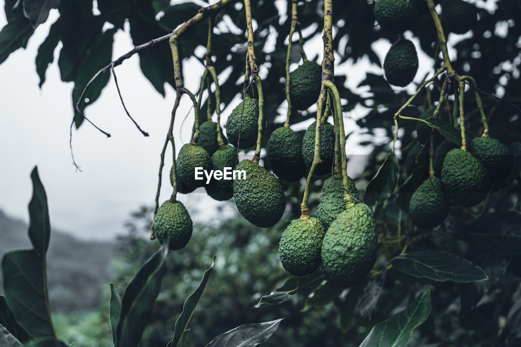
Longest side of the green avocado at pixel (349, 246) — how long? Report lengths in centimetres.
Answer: 9.9 centimetres.
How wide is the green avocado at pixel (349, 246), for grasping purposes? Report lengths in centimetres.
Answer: 6.4 centimetres.
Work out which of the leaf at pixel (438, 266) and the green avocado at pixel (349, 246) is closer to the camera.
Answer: The green avocado.
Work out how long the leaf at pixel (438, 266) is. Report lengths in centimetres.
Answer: 15.3 centimetres.
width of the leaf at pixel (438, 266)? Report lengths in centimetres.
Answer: 4.6 centimetres.
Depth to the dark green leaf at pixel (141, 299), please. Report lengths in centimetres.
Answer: 55.0 centimetres.
